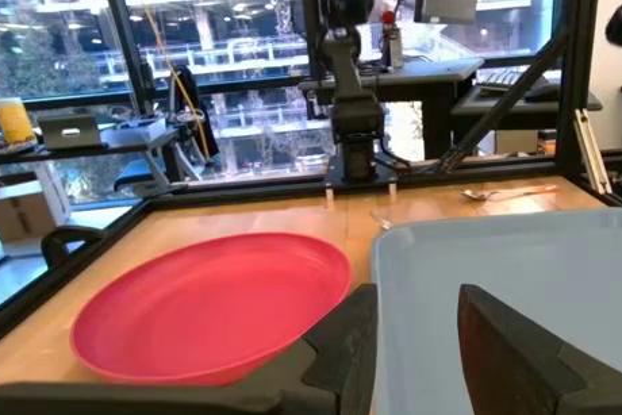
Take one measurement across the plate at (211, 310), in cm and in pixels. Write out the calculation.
Physical size ≈ 23.9 cm
Edge pixels: (78, 356), (349, 266)
Size in the image = √((349 - 78)² + (356 - 266)²) = 286 px
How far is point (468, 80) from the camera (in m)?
1.312
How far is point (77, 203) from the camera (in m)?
2.879
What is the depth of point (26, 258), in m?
2.483
